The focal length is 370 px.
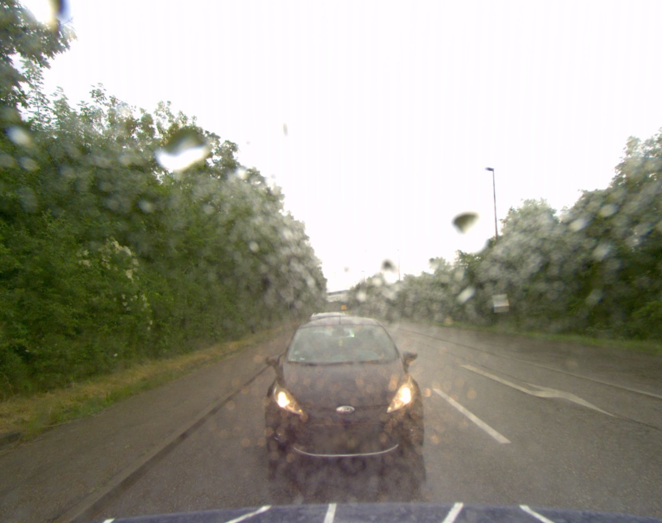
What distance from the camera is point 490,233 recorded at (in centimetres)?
3037

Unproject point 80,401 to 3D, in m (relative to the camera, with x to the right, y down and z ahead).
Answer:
(-4.66, 2.60, 6.63)

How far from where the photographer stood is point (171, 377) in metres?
9.29

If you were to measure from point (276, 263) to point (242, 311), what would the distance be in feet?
33.9

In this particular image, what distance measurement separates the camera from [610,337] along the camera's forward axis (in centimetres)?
1372

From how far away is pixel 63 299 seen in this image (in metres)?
7.51

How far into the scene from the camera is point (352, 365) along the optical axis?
515cm

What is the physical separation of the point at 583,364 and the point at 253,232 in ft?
55.9

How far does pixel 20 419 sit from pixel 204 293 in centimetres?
1006

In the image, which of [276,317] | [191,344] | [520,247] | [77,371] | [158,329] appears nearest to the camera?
[77,371]

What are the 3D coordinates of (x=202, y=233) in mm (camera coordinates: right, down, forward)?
(-5989, -1202, 17798)

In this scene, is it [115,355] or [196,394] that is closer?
[196,394]

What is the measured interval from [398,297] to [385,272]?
14.0 meters

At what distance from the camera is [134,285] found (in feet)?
31.3

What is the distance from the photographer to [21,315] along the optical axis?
6588 millimetres

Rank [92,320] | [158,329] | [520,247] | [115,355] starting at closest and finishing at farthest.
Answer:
1. [92,320]
2. [115,355]
3. [158,329]
4. [520,247]

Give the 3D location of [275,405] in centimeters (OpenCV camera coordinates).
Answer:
(-54, 141, 348)

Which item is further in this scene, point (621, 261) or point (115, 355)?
point (621, 261)

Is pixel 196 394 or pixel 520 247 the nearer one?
pixel 196 394

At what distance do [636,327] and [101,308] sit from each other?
1712 centimetres

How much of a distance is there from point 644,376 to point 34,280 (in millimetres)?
12550

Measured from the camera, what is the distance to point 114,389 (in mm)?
7596

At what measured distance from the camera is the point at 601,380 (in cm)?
750
